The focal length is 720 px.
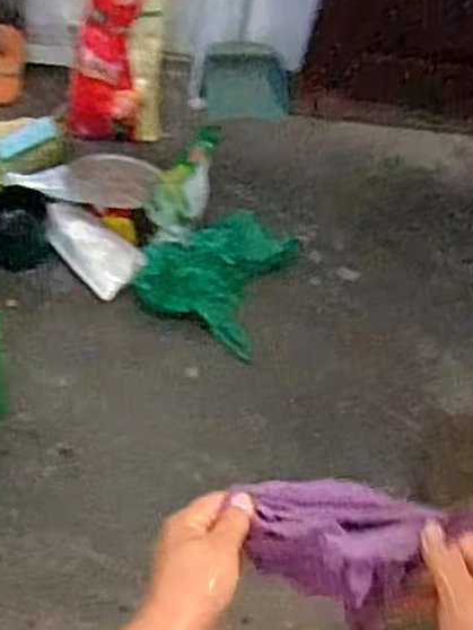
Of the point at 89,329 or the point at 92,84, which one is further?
the point at 92,84

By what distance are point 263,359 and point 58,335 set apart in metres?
0.511

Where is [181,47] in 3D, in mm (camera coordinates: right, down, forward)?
(-176, -751, 2284)

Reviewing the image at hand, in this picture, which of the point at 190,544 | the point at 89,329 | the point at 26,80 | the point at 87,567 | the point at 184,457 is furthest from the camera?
the point at 26,80

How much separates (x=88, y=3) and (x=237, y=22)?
58.6cm

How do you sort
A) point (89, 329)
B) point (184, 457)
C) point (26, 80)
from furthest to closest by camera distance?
point (26, 80) > point (89, 329) > point (184, 457)

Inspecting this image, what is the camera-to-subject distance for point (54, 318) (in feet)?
6.228

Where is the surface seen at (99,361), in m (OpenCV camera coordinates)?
(-0.339, 0.117, 1.763)

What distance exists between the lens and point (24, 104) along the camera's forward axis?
2.350 meters

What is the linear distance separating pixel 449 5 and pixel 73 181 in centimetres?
122.3

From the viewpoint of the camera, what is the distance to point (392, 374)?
1818 millimetres

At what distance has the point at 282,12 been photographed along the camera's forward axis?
2544mm

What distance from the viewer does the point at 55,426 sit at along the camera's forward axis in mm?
1633

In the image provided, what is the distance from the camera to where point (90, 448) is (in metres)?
1.634

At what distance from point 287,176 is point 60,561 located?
124.2 centimetres

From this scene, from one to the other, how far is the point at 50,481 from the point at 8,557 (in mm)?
207

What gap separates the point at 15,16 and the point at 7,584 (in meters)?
1.677

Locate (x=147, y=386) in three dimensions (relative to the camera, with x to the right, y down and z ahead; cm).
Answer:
(-21.8, 17.7, 174.2)

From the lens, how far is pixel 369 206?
212.3 cm

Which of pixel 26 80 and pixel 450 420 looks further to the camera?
pixel 26 80

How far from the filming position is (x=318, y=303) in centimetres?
185.4

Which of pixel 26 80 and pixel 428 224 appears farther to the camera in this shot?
pixel 26 80

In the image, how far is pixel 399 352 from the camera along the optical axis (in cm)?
182.9
